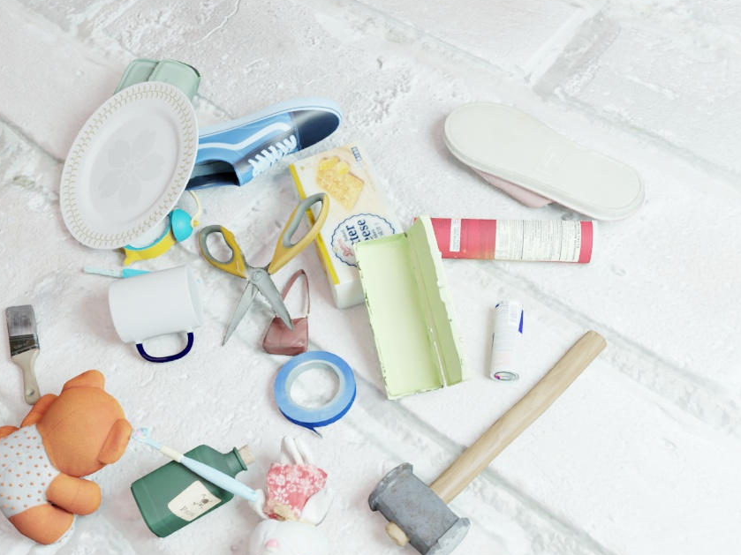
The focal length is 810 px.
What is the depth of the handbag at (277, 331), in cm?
99.1
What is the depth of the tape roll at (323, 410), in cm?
93.5
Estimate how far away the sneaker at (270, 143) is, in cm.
108.0
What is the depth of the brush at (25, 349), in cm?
102.5
